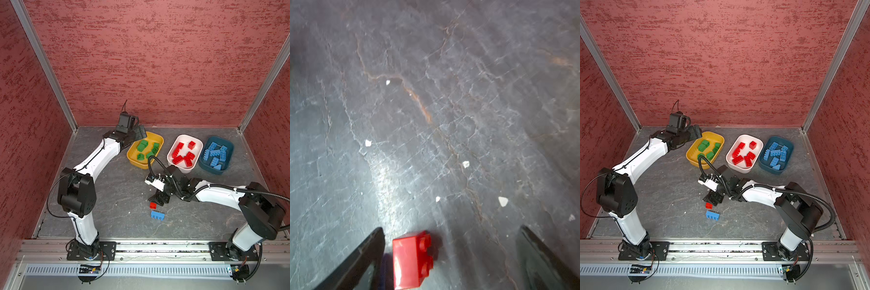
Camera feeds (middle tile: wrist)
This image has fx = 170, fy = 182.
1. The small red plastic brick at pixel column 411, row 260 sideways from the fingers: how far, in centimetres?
2.6 centimetres to the left
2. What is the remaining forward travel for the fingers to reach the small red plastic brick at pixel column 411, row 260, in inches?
roughly 0.5 inches
